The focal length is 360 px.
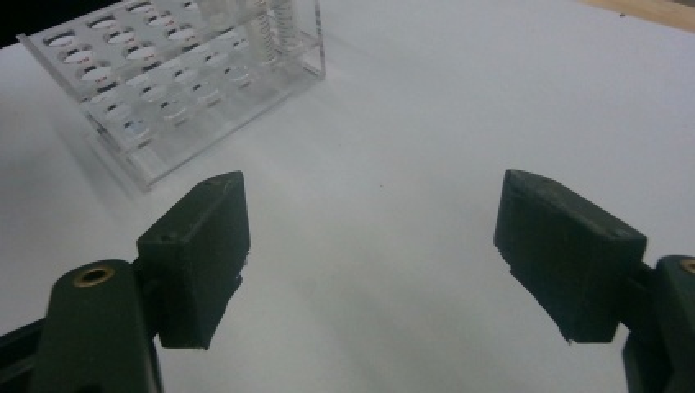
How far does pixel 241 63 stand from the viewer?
233 millimetres

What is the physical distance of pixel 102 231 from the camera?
200mm

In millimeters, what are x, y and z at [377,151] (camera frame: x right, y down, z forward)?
(20, -29, 227)

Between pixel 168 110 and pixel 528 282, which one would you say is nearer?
pixel 528 282

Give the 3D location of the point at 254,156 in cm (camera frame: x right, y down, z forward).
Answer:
(-6.0, -2.6, 23.1)

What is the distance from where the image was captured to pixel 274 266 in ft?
0.60

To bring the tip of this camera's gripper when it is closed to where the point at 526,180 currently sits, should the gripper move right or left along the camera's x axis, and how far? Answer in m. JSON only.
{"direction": "right", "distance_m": 0.037}

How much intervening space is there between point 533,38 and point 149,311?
0.34 meters

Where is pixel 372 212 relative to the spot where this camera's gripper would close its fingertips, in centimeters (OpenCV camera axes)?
(0.6, 0.2, 8.7)

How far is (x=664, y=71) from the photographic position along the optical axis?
0.846 ft

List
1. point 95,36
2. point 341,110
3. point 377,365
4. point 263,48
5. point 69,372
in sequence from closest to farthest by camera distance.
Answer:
point 69,372 → point 377,365 → point 95,36 → point 263,48 → point 341,110

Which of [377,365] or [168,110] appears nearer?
[377,365]

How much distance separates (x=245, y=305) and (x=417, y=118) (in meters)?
0.16

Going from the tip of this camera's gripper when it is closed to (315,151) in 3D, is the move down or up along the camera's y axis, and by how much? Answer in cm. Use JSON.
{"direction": "up", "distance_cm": 3.5}

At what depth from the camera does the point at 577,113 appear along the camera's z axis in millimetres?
237

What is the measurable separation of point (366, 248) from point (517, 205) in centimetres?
10.5

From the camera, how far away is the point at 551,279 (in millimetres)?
81

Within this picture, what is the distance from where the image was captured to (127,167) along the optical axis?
22.9 cm

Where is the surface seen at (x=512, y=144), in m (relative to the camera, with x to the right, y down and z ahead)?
(0.104, -0.032, 0.224)

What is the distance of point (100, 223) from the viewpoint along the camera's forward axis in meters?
0.20

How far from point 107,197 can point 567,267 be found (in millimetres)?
239

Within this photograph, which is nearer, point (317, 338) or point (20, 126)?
point (317, 338)

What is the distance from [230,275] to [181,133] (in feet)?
0.61

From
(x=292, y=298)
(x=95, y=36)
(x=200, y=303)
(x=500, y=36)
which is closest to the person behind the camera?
(x=200, y=303)

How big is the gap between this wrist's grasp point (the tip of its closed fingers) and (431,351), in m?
0.08

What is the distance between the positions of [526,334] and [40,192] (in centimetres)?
28.5

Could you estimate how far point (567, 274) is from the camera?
3.01 inches
